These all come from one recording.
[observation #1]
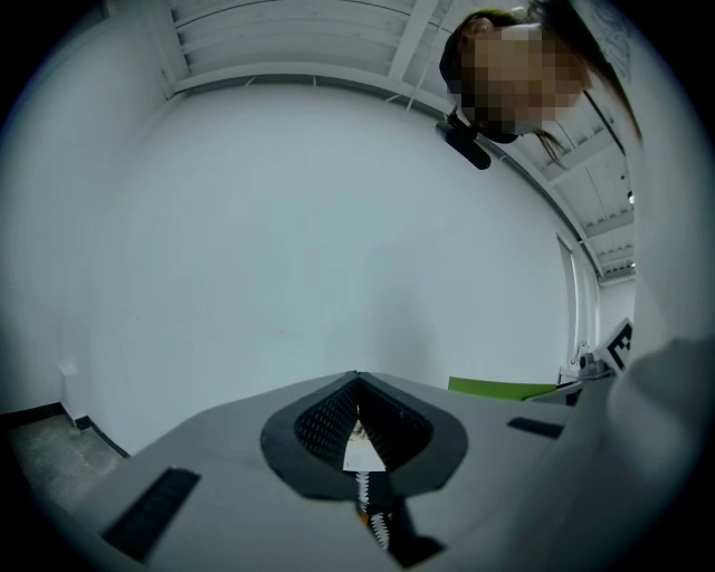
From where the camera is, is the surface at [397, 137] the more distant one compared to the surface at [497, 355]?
yes
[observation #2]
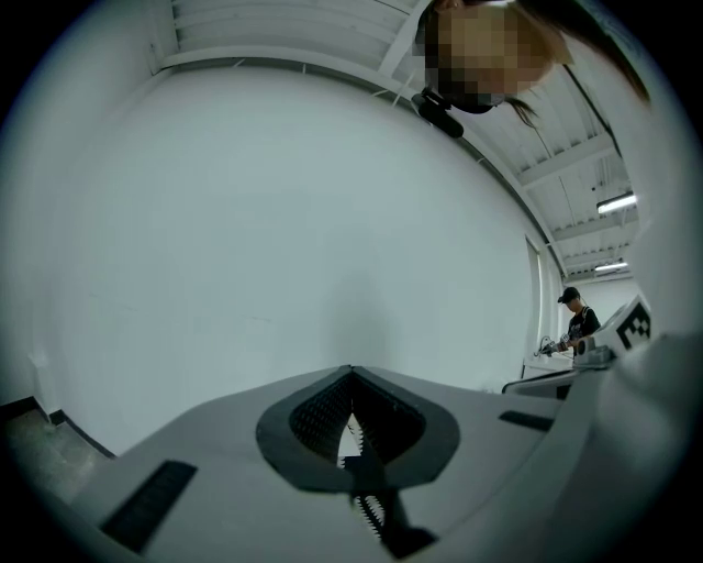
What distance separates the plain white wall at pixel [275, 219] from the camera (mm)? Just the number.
535
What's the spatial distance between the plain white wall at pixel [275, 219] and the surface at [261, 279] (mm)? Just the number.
218
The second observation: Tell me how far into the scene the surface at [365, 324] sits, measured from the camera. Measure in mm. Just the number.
595
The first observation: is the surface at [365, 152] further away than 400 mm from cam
yes
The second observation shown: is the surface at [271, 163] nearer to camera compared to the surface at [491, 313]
yes
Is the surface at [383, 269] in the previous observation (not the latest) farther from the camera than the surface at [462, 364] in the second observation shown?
no
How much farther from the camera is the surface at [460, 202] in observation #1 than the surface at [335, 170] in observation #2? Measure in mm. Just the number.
153
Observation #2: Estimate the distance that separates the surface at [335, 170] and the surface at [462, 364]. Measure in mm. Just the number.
1164
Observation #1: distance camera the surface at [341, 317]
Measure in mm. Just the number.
562
